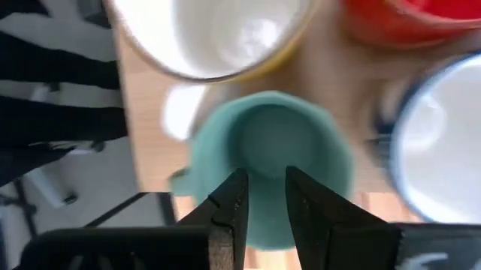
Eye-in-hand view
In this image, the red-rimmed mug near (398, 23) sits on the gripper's right.
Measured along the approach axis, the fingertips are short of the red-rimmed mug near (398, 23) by 22 mm.
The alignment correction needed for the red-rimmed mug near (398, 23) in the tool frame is 57 mm right and 65 mm up.
